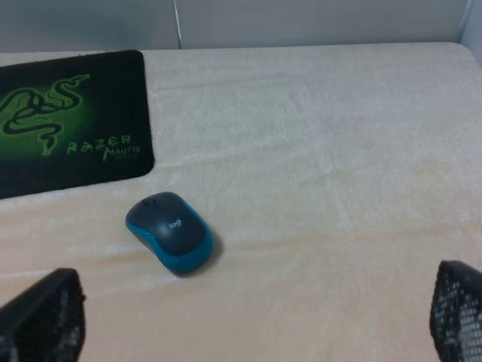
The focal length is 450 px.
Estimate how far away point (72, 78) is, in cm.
61.4
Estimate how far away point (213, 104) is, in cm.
57.1
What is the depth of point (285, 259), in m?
0.411
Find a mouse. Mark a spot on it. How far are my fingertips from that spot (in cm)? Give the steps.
Where the fingertips would meet: pixel (256, 300), depth ≈ 12.0 cm
Mouse: pixel (163, 220), depth ≈ 40.2 cm
Forward = object depth − fingertip depth = 40.2 − 12.0 = 28.2 cm
Right of the fingertips ≈ -7.2 cm
Down from the fingertips ≈ 0.2 cm
Total distance = √(forward² + right² + down²) = √(28.2² + (-7.2)² + 0.2²) = 29.1 cm
